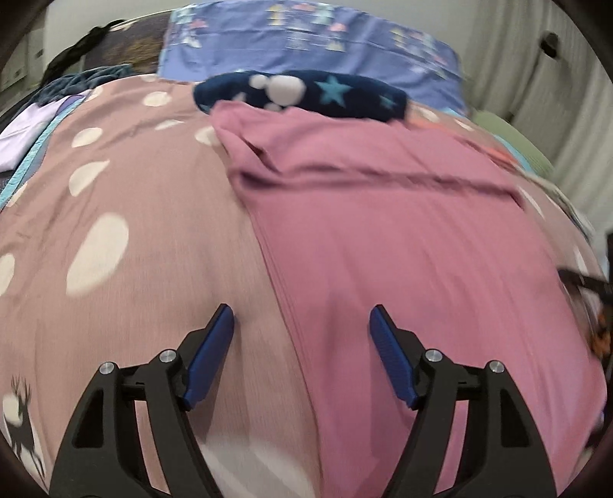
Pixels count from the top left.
> Pixel (x=339, y=139) or pixel (x=341, y=311), which one's closer?
pixel (x=341, y=311)
> Between pixel (x=280, y=77) and pixel (x=338, y=241), which is nearer the lens?
pixel (x=338, y=241)
> What is the depth value of pixel (x=161, y=239)?
approximately 13.8 cm
> Please compute the straight-line distance between pixel (x=161, y=239) and pixel (x=338, y=241).
approximately 11.8 cm
